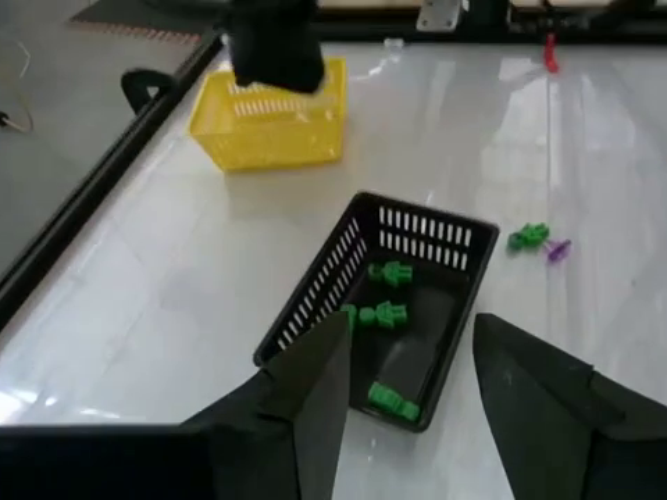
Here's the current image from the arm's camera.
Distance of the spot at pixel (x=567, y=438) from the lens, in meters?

0.062 m

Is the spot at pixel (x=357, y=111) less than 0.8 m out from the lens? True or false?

true

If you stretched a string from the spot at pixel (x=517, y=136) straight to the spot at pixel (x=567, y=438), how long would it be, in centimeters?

42.6 cm

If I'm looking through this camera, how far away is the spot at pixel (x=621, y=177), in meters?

0.380 m

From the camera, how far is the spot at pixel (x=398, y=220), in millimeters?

345 mm

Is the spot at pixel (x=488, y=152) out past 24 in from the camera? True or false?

false

